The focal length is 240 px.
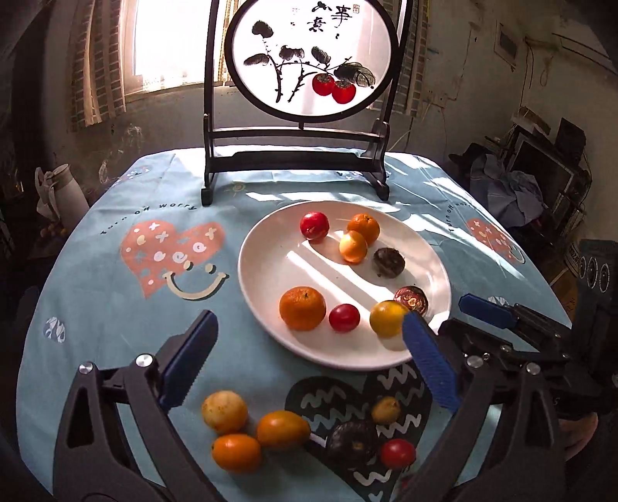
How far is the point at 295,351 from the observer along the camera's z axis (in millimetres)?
180

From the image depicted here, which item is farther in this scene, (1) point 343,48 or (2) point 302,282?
(1) point 343,48

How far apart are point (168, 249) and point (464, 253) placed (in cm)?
45.4

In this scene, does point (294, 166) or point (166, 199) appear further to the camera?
point (294, 166)

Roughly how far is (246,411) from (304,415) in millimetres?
52

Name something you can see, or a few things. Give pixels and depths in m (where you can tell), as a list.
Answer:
- yellow fruit (386, 319): 0.209 m
- white plate (270, 278): 0.270 m
- red tomato (398, 453)
- blue patterned cloth (116, 309): 0.196 m
- round painted screen (313, 58): 0.316 m
- white jug (62, 193)

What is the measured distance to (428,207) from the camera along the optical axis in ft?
1.449

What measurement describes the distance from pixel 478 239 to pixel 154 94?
1217mm

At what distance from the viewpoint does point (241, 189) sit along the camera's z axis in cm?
41.3

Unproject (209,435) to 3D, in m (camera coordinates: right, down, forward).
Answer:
(-0.084, 0.160, 0.138)

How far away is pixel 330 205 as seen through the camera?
1.180ft

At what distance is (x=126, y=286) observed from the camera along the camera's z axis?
8.70 inches

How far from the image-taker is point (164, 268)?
256 mm

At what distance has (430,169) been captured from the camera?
601mm

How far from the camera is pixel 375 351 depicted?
213 millimetres

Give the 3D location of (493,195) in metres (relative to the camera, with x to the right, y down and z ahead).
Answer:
(0.847, -0.229, 0.835)

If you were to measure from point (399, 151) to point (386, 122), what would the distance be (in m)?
0.748

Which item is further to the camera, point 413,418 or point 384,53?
point 384,53
